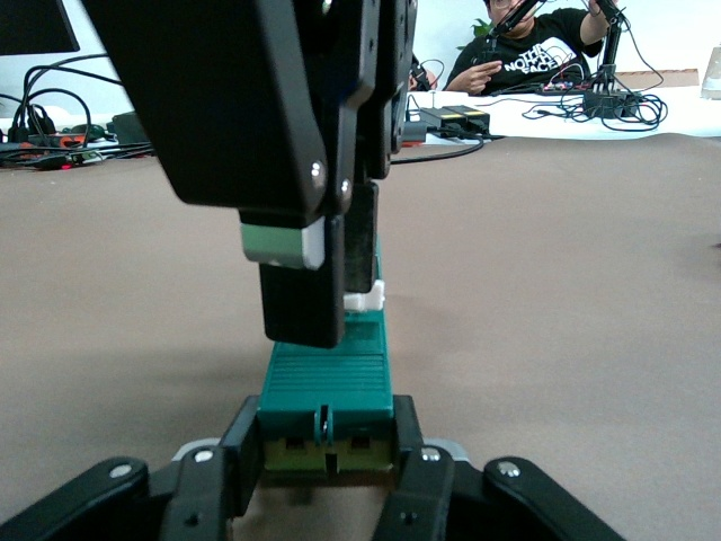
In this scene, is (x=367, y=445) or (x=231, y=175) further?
(x=367, y=445)

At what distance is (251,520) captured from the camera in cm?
13.6

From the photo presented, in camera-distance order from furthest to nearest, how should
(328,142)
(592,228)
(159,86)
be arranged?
1. (592,228)
2. (328,142)
3. (159,86)

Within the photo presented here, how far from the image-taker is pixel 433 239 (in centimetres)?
32.8

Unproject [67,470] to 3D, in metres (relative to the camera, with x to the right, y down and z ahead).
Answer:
(-0.108, 0.071, 0.157)

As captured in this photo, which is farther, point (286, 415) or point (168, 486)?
point (286, 415)

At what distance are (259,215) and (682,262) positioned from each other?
28.5 cm

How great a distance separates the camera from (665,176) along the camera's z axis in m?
0.442

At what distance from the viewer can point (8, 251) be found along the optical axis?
343 mm

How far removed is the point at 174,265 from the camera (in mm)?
308

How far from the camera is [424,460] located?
0.115m

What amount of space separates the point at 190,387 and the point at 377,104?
14.3cm

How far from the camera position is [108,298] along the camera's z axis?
0.886ft

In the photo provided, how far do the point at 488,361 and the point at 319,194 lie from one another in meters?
0.132

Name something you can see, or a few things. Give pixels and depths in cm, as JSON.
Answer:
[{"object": "switch", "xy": [328, 379], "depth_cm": 14.6}]

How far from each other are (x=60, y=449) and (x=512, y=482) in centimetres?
16.5

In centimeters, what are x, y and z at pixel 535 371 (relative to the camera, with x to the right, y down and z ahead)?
(7.6, 4.2, 19.2)

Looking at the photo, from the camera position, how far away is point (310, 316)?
0.432 ft
